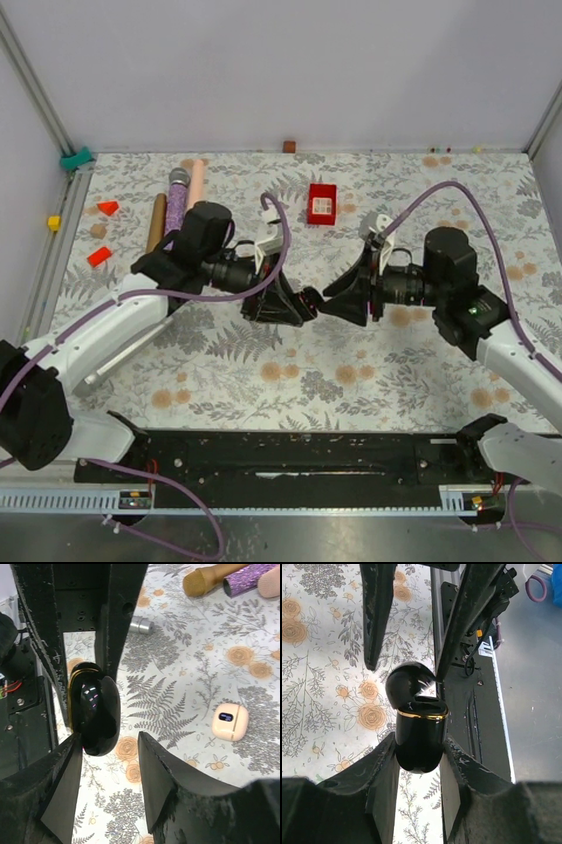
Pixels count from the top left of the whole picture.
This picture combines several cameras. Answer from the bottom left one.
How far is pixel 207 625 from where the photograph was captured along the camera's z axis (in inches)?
18.84

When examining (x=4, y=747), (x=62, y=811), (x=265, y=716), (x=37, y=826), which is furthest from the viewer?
(x=4, y=747)

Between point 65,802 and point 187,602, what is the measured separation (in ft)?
1.652

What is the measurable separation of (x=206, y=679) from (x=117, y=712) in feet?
1.032

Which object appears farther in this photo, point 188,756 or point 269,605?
point 269,605

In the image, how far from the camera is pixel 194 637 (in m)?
0.472

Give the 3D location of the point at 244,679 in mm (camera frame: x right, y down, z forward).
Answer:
(160, -37, 410)

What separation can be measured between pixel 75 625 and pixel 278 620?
0.391 metres

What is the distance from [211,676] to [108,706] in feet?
1.065

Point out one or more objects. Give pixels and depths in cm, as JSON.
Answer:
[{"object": "pale case", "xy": [230, 722], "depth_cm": 35.7}]

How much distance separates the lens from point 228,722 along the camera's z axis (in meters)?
0.357

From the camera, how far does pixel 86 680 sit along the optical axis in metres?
0.139

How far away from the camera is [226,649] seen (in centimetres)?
44.5

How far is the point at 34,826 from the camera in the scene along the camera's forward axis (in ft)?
0.195

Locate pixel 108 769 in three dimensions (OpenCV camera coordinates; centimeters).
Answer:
(-4.9, 10.1, 38.5)

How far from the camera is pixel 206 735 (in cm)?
37.9

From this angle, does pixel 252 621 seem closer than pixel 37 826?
No

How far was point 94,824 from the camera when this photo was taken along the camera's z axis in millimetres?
350
